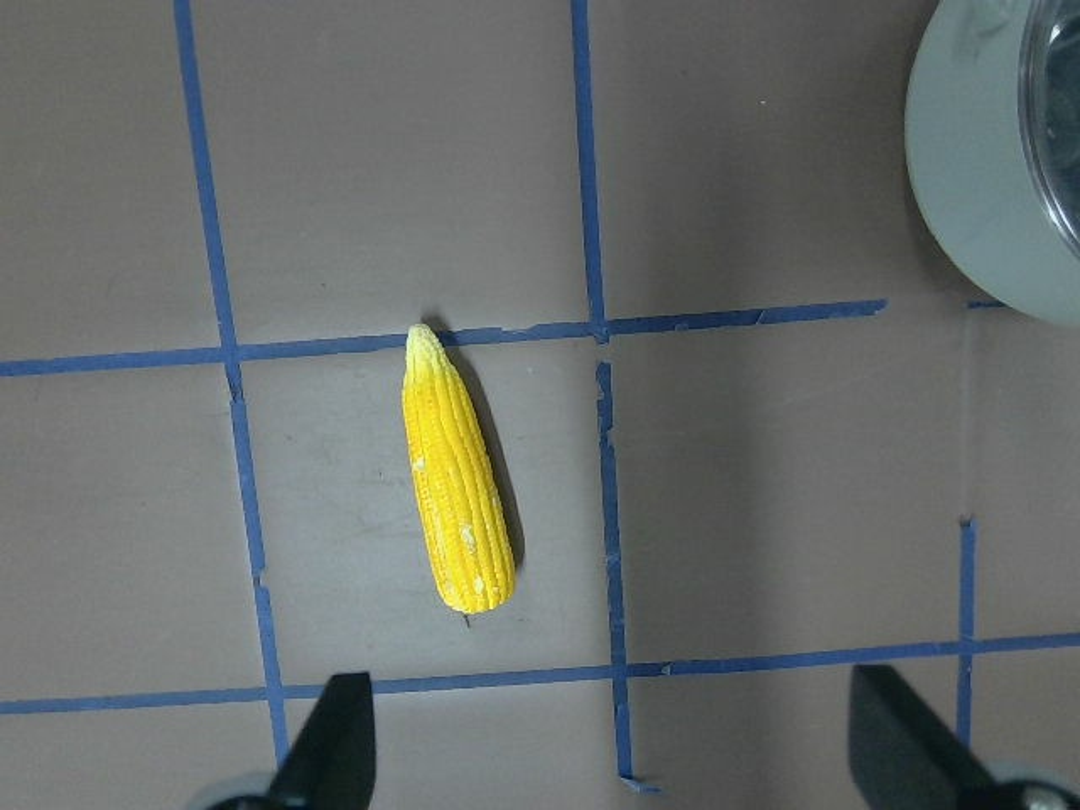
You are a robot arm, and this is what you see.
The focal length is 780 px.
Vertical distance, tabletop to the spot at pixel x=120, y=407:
0 centimeters
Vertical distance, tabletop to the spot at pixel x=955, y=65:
8 centimeters
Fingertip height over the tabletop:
36 centimeters
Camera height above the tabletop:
50 centimeters
